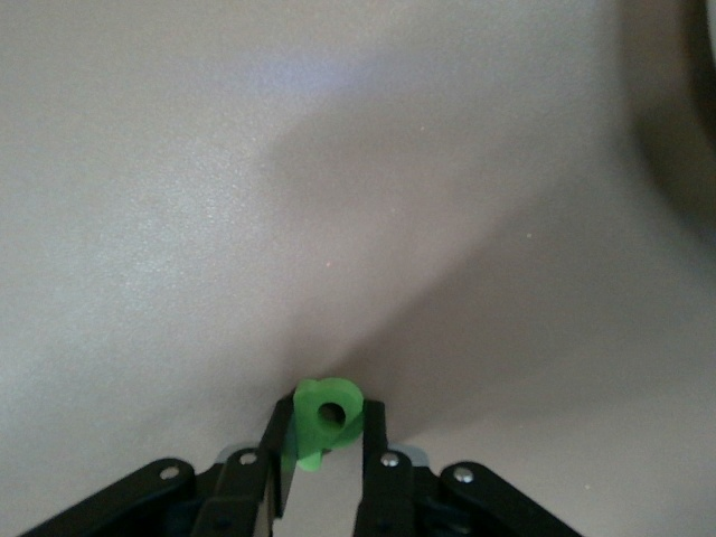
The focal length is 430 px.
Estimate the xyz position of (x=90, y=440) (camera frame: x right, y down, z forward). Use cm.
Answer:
(-10.4, 6.5, 16.4)

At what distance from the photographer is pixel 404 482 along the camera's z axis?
10.8cm

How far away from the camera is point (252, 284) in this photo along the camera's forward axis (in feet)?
0.490

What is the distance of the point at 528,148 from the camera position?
13.7cm

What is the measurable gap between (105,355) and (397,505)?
12.1 cm

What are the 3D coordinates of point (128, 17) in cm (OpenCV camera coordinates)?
(-7.2, -7.8, 13.3)

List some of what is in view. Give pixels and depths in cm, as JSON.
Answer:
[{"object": "olive-green round-bowled letter", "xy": [308, 405], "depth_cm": 14.6}]

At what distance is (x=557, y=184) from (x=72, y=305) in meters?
0.172

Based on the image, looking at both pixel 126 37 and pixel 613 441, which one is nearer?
pixel 126 37

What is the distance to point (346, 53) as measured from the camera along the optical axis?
133mm

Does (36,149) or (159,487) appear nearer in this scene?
(159,487)

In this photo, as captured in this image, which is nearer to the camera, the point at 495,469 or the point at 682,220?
the point at 682,220

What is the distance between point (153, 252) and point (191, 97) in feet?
0.174

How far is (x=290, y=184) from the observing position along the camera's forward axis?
0.465ft

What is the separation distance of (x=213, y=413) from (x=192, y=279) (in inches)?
2.02

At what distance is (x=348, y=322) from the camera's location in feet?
0.496

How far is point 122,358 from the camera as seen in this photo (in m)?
0.157

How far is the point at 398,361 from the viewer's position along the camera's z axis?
15.4 centimetres
